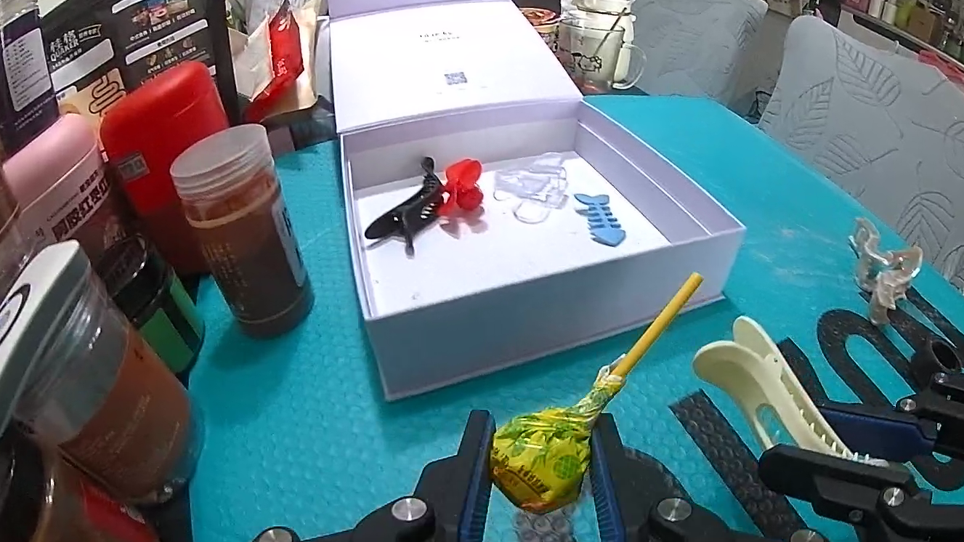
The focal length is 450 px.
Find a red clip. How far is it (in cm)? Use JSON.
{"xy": [463, 195], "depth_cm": 31.7}
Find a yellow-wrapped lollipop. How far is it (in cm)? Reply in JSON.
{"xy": [540, 458], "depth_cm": 10.0}
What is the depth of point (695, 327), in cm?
26.3
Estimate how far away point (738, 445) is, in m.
0.206
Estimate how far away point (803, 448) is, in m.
0.117
